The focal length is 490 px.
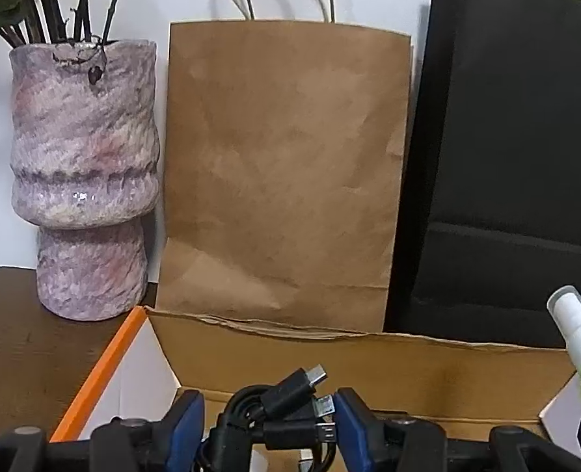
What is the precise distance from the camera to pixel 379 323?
0.421m

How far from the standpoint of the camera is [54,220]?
0.353m

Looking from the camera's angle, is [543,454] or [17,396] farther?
[17,396]

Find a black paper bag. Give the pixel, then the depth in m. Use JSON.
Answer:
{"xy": [552, 153], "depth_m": 0.334}

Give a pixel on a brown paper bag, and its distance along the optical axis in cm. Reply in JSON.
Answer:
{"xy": [285, 166], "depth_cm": 39.7}

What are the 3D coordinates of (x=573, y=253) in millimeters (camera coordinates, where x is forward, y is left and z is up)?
(357, -237, -10)

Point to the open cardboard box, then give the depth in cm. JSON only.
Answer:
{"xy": [337, 348], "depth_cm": 31.3}

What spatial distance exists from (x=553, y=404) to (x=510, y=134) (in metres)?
0.208

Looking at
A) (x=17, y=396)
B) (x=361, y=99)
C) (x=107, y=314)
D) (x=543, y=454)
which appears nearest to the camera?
(x=543, y=454)

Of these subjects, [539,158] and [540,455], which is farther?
[539,158]

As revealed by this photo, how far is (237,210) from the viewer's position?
1.359 ft

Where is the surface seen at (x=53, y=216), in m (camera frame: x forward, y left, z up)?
(0.352, 0.187, 0.018)

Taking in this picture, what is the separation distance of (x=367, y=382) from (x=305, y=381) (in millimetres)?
187

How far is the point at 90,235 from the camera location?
384mm

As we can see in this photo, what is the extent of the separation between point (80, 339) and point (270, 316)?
16.7 centimetres

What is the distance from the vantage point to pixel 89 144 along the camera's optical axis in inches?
13.44

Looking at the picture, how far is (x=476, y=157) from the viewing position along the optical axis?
34.1cm

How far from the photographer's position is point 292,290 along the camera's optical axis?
1.363 ft

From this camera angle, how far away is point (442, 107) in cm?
34.1

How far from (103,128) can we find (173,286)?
16.2cm
